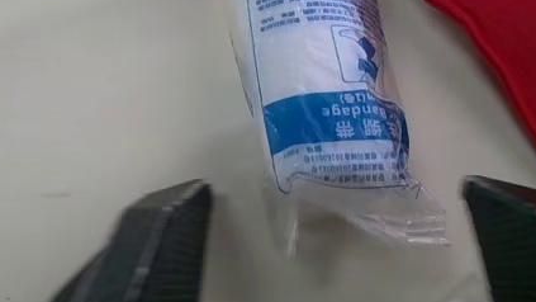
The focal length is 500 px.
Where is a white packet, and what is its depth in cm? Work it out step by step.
Pixel: (307, 38)
Edge pixels: (248, 104), (386, 61)
Apparent size = sqrt((386 - 248)^2 + (104 - 61)^2) = 145 px
Physical size: about 3.3 cm
Distance from the camera = focal length * physical size / apparent size = 500 * 3.3 / 145 = 11.4 cm
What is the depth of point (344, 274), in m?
0.11
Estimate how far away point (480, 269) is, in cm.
10.9
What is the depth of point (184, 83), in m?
0.12
